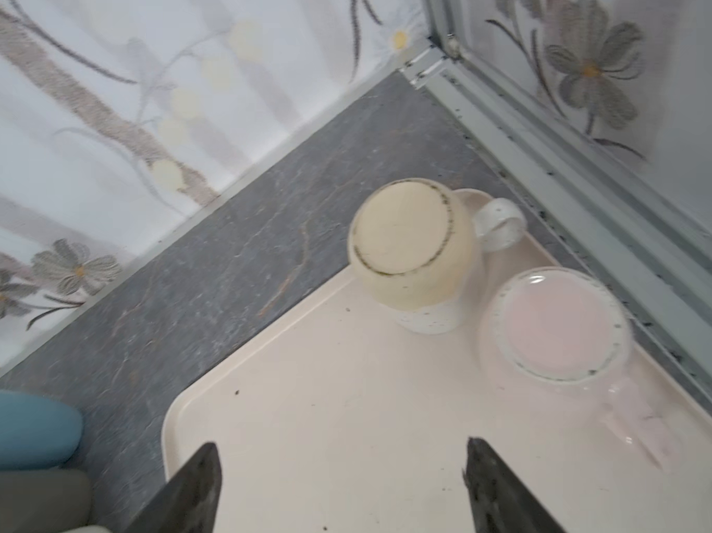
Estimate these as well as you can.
Operator: Passing an item from the spot of the blue mug at column 4, row 431 to the spot of the pink mug at column 556, row 344, which image direction does it move: right or left?
A. right
B. left
Robot: A. right
Operator: Looking at this photo, which side of the blue mug at column 4, row 431 holds the pink mug at column 556, row 344, left or right?
A. right
B. left
Robot: A. right
